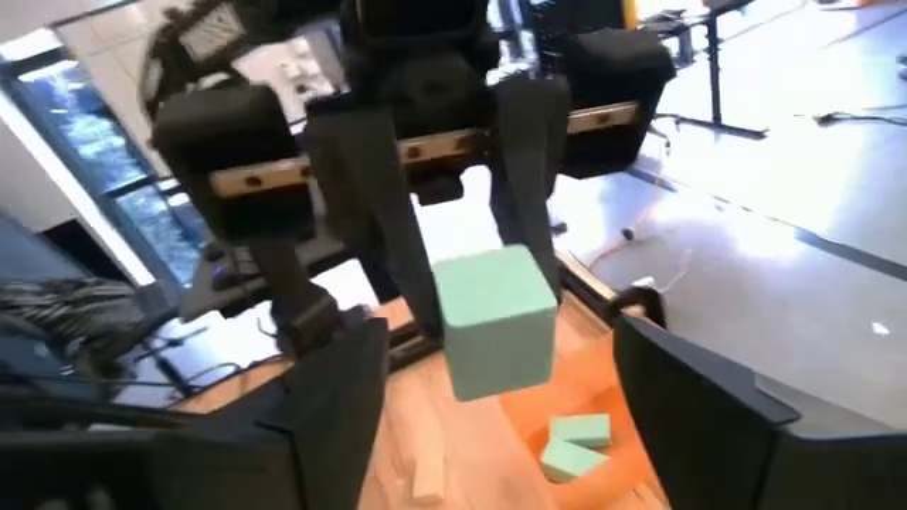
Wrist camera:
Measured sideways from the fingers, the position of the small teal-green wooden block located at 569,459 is 8.9 centimetres to the right.
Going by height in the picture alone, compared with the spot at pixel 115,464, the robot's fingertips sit higher.
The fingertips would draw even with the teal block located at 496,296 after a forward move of 2.2 centimetres.
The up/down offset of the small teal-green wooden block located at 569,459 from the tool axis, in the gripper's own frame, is 27.6 centimetres down.
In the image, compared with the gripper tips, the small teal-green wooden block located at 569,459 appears lower.
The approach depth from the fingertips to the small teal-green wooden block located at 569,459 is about 24.1 centimetres.
